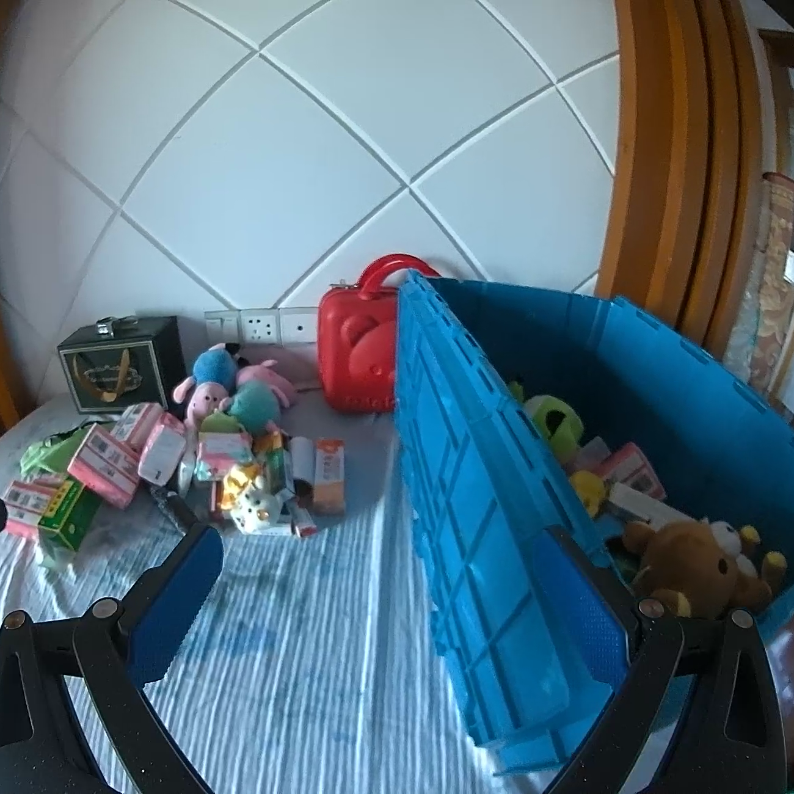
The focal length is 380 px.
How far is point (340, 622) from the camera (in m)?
0.417
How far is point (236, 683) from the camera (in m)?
0.311
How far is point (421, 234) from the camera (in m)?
0.655
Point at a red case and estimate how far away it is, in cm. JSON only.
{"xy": [358, 360], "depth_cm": 64.1}
